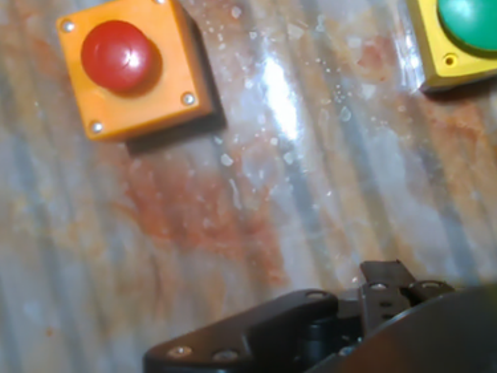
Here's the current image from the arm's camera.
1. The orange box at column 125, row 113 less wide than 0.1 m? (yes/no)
yes
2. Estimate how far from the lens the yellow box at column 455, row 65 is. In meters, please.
0.345 m
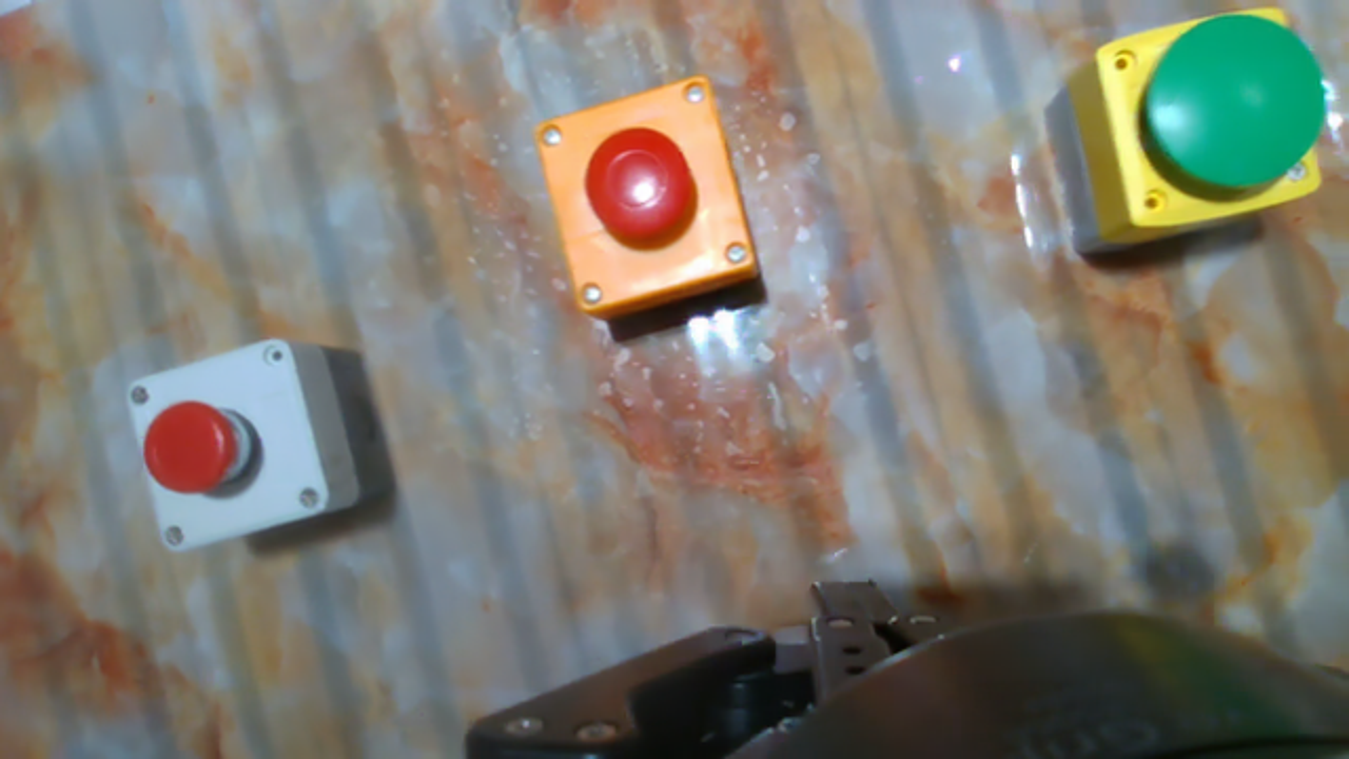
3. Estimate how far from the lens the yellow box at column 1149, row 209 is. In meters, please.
0.355 m
